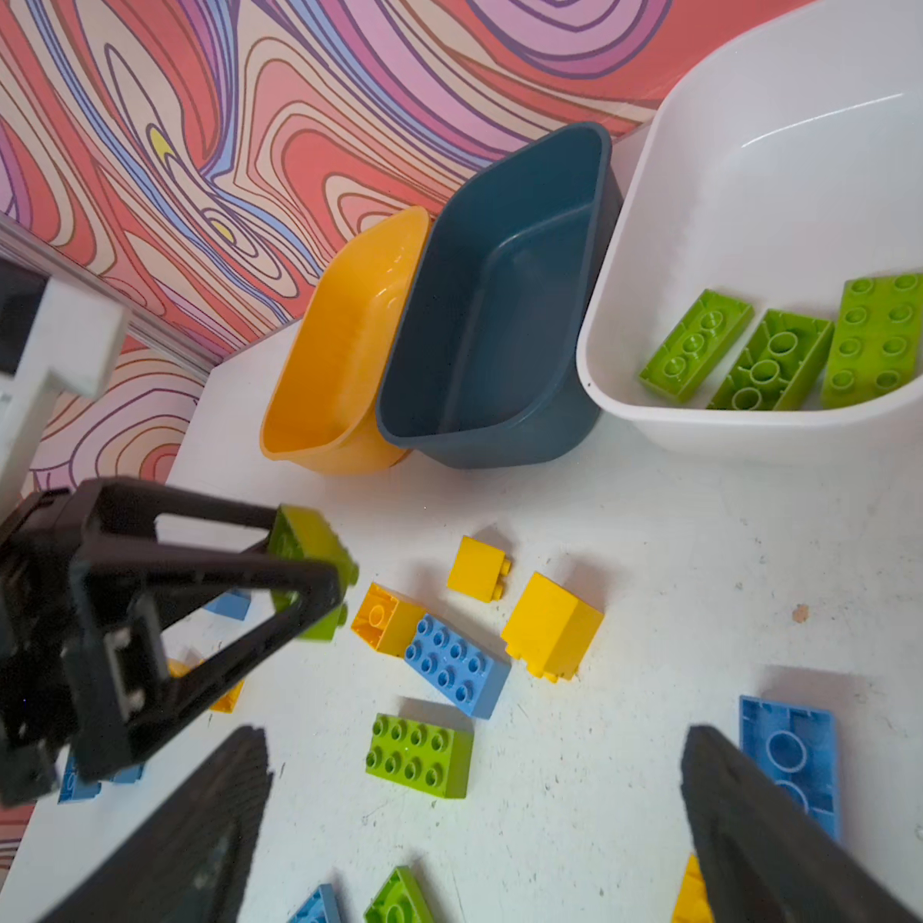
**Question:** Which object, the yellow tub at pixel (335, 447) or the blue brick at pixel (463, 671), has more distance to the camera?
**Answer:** the yellow tub

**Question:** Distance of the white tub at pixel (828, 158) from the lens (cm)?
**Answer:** 30.9 cm

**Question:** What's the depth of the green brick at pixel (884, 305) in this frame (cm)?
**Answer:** 23.8 cm

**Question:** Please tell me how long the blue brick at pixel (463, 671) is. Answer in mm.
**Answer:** 63 mm

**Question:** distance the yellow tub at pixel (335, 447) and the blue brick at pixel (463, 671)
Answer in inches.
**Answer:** 7.4 in

